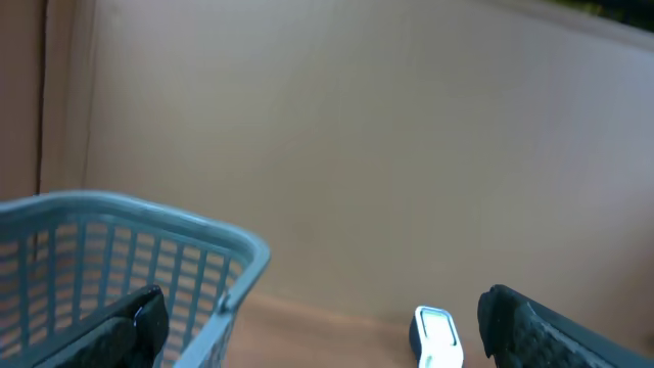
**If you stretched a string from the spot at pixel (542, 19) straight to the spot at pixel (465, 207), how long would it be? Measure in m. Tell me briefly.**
The distance is about 0.410 m.

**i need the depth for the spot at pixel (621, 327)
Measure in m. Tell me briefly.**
Somewhere near 0.800 m.

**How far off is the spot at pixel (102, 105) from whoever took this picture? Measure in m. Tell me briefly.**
0.731 m.

